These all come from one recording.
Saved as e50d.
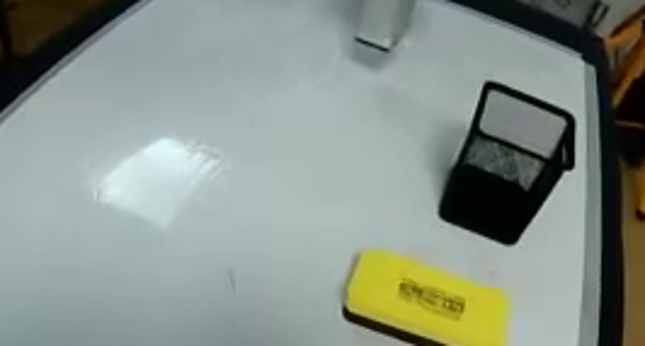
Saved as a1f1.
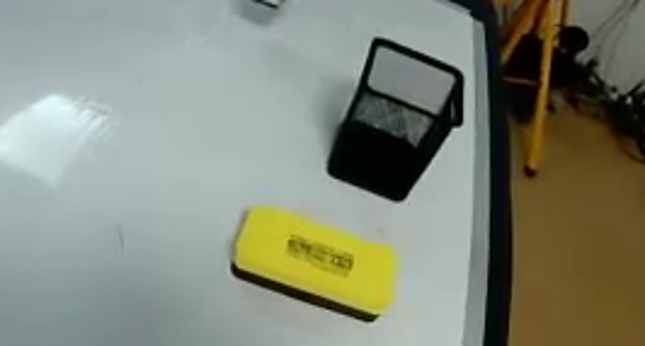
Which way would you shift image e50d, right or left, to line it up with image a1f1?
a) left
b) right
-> a)
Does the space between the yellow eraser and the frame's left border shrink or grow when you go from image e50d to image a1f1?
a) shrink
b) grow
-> a)
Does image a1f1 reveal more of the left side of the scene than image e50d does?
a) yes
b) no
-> b)
